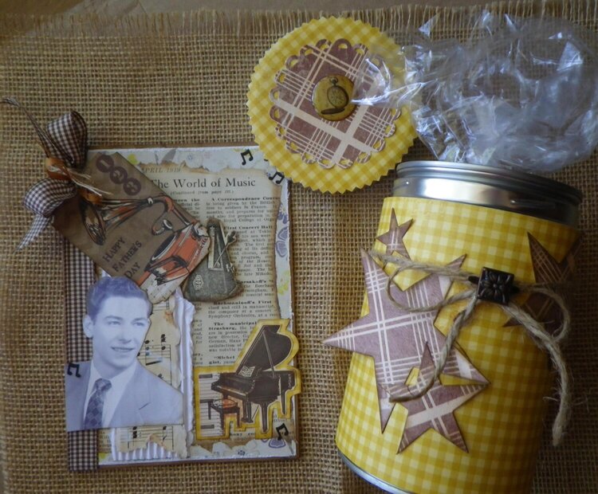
The estimated distance from the metal jar lid near [489, 190] to the handmade collage card near [194, 323] is 17.3 centimeters.
To fit around the handmade collage card near [194, 323], the fingers should spread 11.1 centimeters.
The scene depth at the metal jar lid near [489, 190] is 34.4 centimeters.
